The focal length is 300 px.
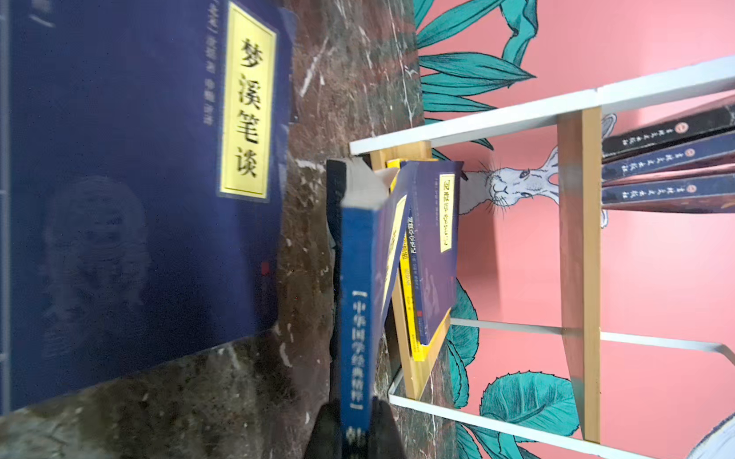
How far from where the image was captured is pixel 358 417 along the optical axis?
71 mm

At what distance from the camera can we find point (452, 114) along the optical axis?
0.58 metres

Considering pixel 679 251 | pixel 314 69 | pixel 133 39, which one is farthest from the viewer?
pixel 679 251

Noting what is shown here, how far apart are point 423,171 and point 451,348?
1.559 ft

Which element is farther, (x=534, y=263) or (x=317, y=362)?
(x=534, y=263)

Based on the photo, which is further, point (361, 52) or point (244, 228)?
point (361, 52)

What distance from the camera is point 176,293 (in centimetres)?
13.5

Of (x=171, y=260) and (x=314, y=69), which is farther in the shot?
(x=314, y=69)

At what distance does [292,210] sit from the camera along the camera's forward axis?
23.4 centimetres

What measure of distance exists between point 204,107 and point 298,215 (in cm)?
10.8

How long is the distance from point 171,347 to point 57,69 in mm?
109

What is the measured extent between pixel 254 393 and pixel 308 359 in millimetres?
57

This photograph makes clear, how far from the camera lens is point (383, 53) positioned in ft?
1.40

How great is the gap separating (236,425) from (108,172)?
14.9 centimetres

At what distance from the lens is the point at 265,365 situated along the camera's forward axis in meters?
0.20

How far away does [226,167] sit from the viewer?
15.8 centimetres

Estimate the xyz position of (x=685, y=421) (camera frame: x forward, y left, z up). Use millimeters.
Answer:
(524, -539, -305)

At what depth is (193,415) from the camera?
0.494 ft

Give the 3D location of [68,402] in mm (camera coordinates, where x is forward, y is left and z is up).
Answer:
(107, 118, -64)

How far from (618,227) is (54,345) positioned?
0.67 meters

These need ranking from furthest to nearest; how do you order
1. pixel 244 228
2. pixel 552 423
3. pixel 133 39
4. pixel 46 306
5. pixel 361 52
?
pixel 552 423 > pixel 361 52 > pixel 244 228 > pixel 133 39 > pixel 46 306

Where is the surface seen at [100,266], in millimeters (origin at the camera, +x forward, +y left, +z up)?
(109, 104, -13)

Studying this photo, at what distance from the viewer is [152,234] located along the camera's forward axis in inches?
4.96
